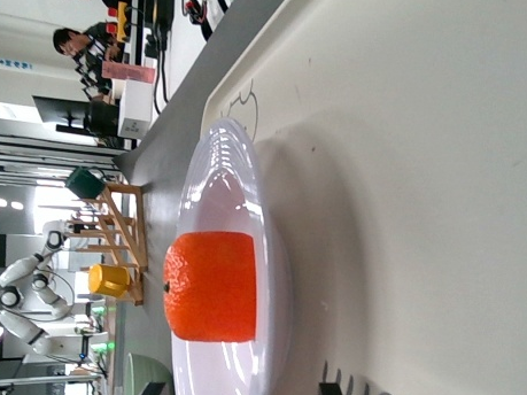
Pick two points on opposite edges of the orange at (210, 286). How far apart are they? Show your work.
Real span ≈ 5.8 cm
Edge pixels: (210, 232), (210, 340)
Apparent span = 340 − 232 = 108 px
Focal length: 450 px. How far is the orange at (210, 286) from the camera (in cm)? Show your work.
Depth = focal length × real span / apparent span = 450 × 5.8 / 108 = 24.2 cm
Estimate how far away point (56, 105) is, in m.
2.39
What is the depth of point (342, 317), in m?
0.19
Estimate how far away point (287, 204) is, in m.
0.25
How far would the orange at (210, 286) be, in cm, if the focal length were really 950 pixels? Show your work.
Depth = focal length × real span / apparent span = 950 × 5.8 / 108 = 51.0 cm
